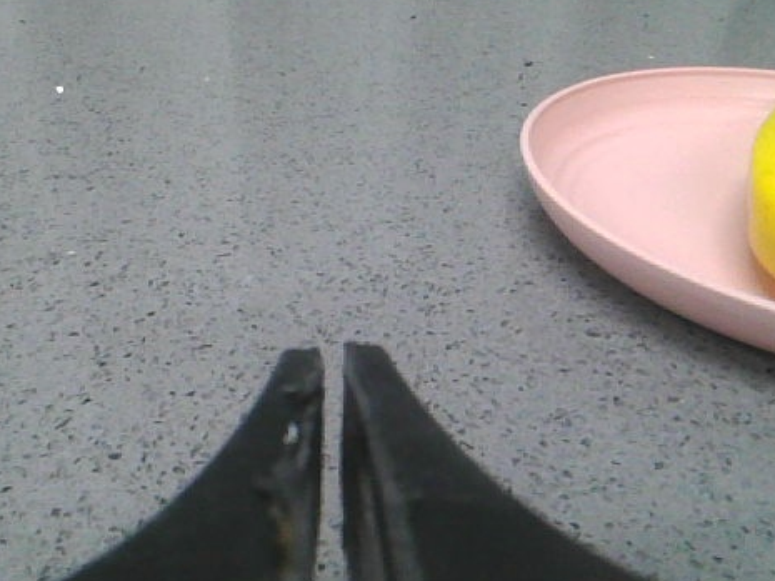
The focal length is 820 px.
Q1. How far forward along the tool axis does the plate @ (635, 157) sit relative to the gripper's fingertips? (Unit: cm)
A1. 20.8 cm

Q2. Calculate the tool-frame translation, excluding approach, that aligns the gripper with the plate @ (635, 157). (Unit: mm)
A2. right 122 mm; down 21 mm

